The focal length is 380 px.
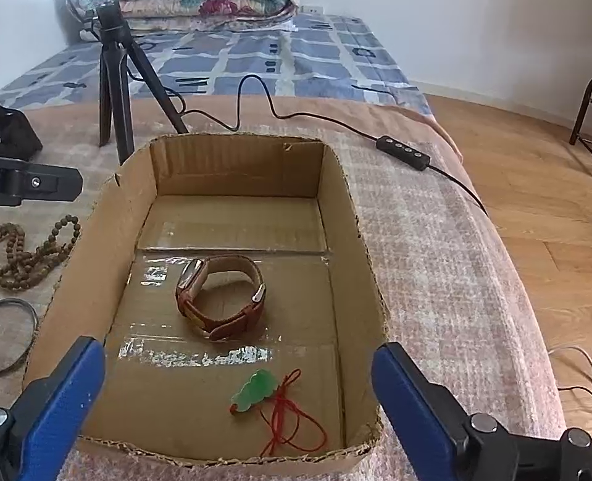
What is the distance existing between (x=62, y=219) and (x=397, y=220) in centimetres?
32.1

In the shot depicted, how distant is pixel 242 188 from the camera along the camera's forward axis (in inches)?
13.79

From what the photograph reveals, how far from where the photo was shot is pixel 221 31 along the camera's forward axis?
99.0 centimetres

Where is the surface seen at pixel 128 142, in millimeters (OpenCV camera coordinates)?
(-168, -100, 350)

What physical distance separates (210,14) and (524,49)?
143.2 cm

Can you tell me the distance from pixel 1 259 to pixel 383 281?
33.9cm

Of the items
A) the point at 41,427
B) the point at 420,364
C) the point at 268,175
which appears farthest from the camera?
the point at 268,175

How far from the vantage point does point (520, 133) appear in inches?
55.74

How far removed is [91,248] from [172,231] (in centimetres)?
8.9

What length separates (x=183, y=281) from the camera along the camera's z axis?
0.787 feet

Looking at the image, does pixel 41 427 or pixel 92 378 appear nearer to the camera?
pixel 41 427

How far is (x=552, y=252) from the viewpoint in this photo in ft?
2.816

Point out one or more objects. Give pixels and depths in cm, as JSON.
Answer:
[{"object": "watch", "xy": [221, 299], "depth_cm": 26.3}, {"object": "box", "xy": [362, 252], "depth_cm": 23.0}, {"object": "tripod", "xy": [116, 86], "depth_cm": 32.5}]

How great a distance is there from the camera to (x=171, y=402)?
0.201 meters

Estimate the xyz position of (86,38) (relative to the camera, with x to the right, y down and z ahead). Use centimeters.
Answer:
(-65.7, -66.7, 97.0)

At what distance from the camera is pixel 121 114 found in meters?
0.337

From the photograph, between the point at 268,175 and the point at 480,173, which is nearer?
the point at 268,175

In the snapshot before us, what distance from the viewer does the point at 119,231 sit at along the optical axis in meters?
0.266
